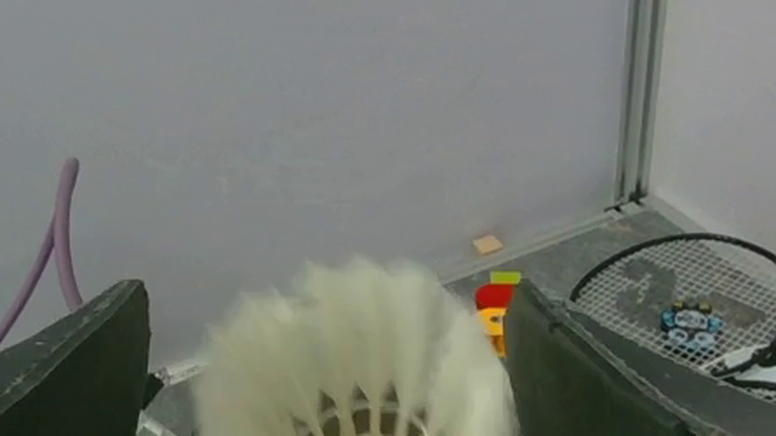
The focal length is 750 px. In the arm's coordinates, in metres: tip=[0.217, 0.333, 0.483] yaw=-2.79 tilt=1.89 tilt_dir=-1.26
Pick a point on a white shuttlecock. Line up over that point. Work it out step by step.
White shuttlecock: at (355, 414)
Spot straight below the gripper: (350, 427)
Offset right in the picture: about 0.001 m
Offset up in the picture: about 0.003 m
Picture right, in the arm's axes = (cos(yaw), sin(yaw)) = (cos(-2.79), sin(-2.79)) = (-0.939, -0.344)
Picture up, in the arm's axes = (-sin(yaw), cos(yaw)) = (0.344, -0.939)
Move = offset right * picture right + offset up * picture up = 0.001 * (-0.939, -0.344) + 0.003 * (0.344, -0.939) = (0.000, -0.003) m
New position = tip + move = (0.217, 0.333) + (0.000, -0.003) = (0.217, 0.330) m
Length of the move = sqrt(0.000^2 + (-0.003)^2) = 0.003 m
Lined up before the move (within 0.02 m)? 0.003 < 0.02, so yes
